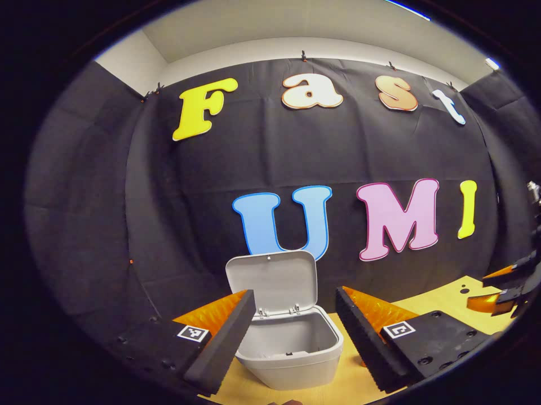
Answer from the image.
Prompt: depth from camera for point (226,83)
Tell me briefly.
Response: 23.5 inches, roughly.

Prompt: How far is point (355,276) from me, looking through this camera? Tell me briefly.
Response: Depth: 22.7 inches.

Prompt: How far off is point (195,185) from whoever took this picture? Tell me briefly.
Response: 25.0 inches or so.

Prompt: For the log: distance between point (263,310) and point (284,324)? Tell me briefly.
Response: Just about 3.5 inches.

